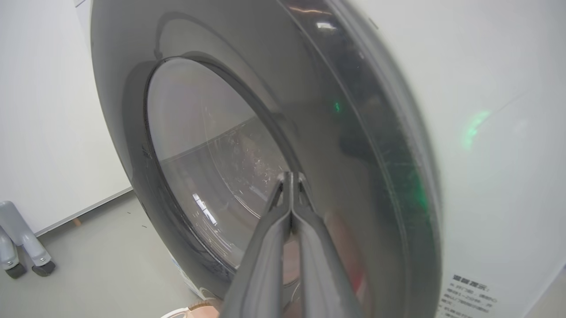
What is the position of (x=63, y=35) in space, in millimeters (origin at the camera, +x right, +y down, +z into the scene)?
(-801, -511, 739)

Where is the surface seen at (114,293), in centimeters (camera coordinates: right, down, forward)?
(-51.1, 36.2, 63.7)

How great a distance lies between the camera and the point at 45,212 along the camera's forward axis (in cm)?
83.3

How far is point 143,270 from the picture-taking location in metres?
0.711

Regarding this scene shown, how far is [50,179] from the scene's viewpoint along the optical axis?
0.818 metres

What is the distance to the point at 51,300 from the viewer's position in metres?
0.617

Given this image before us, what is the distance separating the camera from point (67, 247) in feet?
2.799

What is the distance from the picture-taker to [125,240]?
2.802 ft

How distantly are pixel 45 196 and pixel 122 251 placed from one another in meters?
0.399

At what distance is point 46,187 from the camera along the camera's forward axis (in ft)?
2.675

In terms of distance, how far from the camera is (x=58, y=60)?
2.462 ft

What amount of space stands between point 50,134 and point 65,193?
9.79 inches

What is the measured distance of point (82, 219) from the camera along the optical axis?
104.2cm

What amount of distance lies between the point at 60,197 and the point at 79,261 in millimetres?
299

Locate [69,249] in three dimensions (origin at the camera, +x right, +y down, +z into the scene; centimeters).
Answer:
(-86.7, 30.4, 84.1)

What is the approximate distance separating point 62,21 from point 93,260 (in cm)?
87.8
